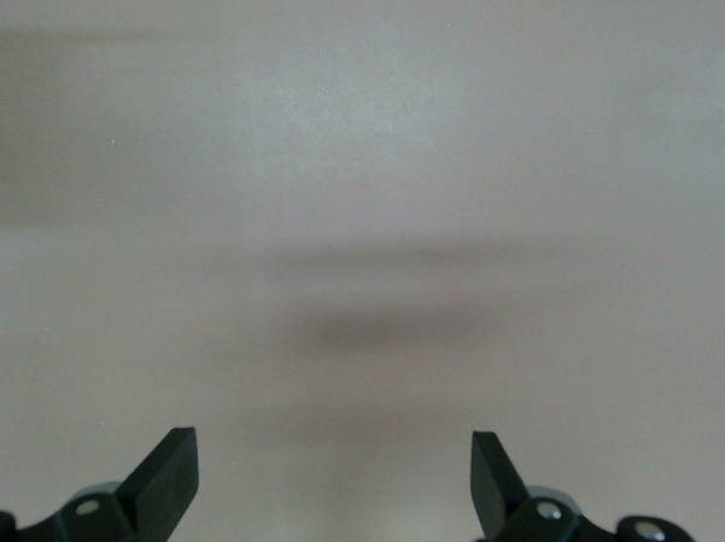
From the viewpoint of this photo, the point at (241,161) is 20.9 inches away.
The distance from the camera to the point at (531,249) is 21.6 inches.
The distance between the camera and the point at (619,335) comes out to 22.3 inches.
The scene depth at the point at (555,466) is 23.7 inches.
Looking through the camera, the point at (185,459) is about 5.6 inches away.
